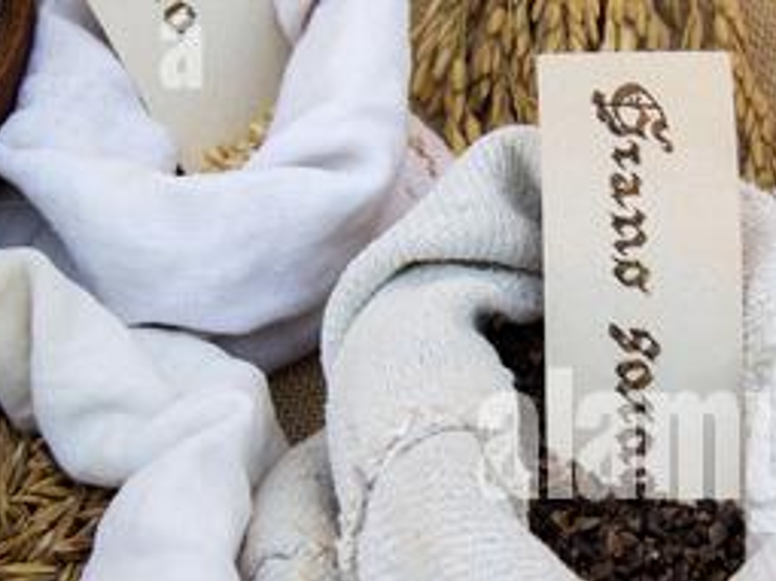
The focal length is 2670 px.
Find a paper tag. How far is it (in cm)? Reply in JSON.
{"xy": [643, 272], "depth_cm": 78.5}
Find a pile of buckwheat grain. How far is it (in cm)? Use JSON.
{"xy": [625, 521], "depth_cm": 79.7}
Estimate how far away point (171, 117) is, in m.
0.925
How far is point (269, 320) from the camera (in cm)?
89.0
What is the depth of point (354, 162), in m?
0.878
